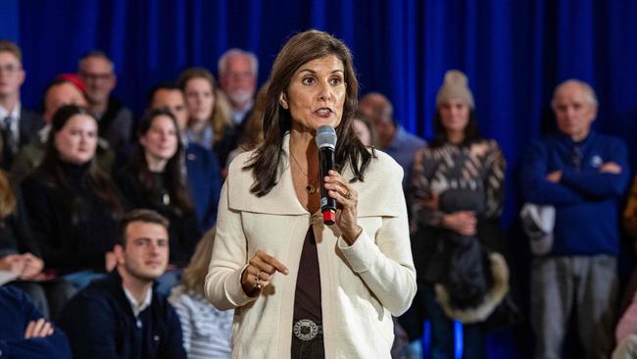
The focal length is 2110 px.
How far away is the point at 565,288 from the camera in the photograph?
11133 mm

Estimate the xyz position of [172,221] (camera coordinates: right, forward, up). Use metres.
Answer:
(-0.72, 10.45, -0.21)

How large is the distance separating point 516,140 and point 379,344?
27.3 ft

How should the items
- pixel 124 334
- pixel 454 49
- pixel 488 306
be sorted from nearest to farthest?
1. pixel 124 334
2. pixel 488 306
3. pixel 454 49

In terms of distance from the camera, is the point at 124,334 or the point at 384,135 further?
the point at 384,135

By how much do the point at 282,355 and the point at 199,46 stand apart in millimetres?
9458

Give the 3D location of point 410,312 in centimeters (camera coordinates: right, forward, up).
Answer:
(49, 1137, -71)

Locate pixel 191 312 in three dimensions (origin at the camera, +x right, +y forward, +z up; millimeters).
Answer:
(-540, 8992, -565)

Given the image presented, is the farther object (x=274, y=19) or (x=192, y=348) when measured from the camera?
(x=274, y=19)

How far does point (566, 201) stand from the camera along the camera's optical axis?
11211 mm

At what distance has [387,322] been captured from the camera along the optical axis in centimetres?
458

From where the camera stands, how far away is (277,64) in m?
4.69

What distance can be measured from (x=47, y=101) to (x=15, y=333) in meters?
4.02

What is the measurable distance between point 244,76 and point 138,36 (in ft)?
5.72

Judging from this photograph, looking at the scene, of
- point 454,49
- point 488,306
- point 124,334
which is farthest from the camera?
point 454,49

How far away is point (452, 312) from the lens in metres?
10.9

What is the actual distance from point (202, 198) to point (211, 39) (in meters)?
2.82

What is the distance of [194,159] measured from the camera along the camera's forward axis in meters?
11.2

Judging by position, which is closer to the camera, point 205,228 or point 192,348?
point 192,348

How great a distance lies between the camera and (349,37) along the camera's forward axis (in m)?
13.3

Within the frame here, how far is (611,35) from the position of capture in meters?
12.6

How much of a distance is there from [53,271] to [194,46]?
419 cm

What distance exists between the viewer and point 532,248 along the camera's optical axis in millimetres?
11492
